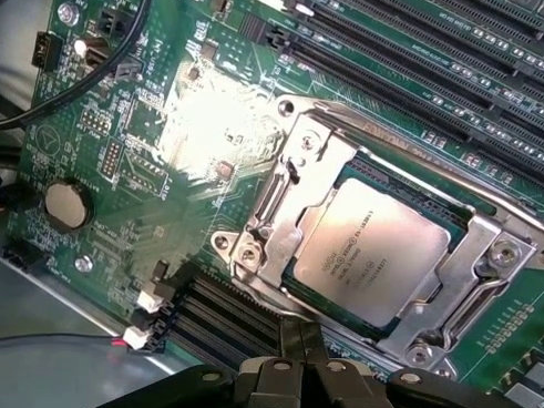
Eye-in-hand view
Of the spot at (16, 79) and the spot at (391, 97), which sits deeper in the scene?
the spot at (16, 79)
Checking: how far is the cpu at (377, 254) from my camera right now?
about 14.2 cm
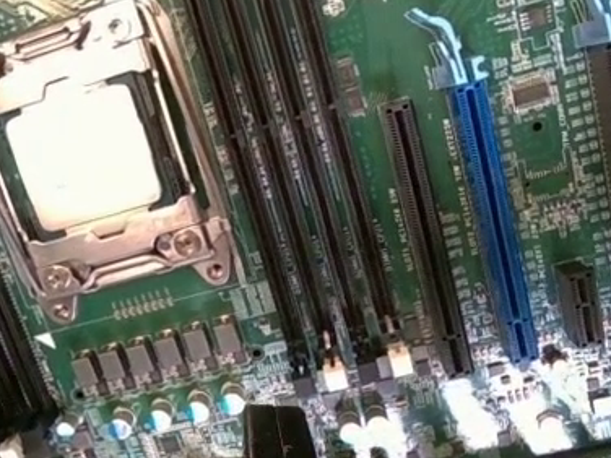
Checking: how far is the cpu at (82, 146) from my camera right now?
about 19.1 cm
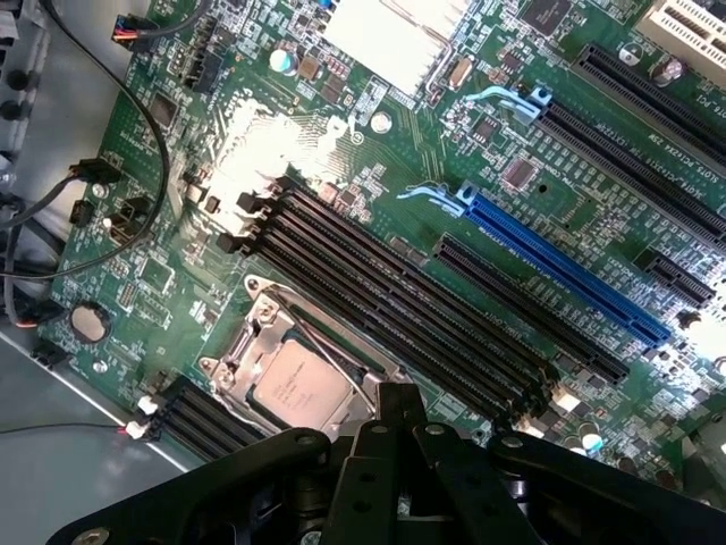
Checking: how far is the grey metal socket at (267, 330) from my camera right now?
about 20.8 cm
